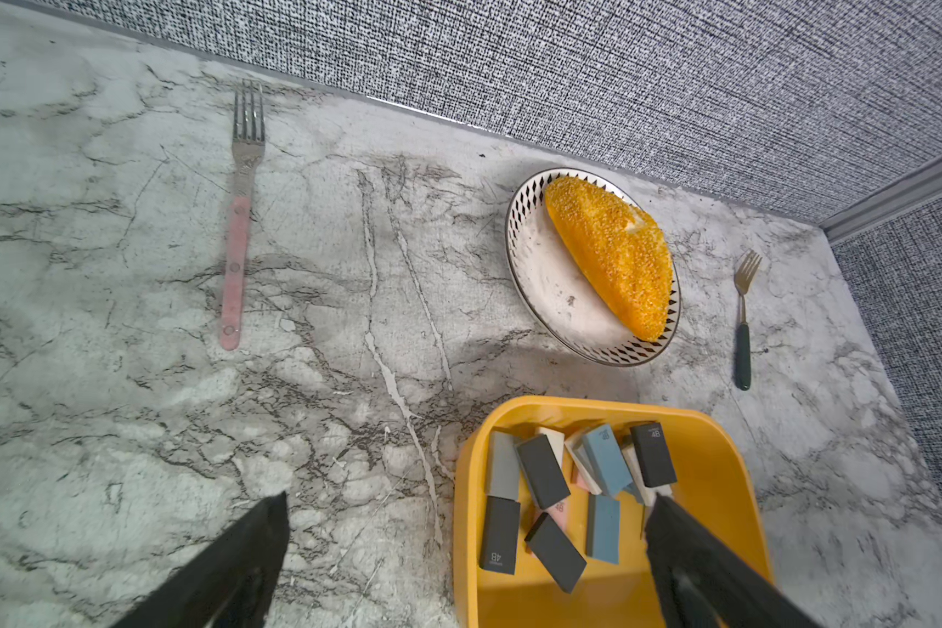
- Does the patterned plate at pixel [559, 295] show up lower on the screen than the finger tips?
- No.
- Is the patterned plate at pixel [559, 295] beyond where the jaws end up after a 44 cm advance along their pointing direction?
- No.
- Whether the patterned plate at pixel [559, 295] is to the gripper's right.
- Yes.
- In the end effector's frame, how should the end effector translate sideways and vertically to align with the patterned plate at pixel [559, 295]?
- Right by 9.8 cm, down by 6.7 cm.
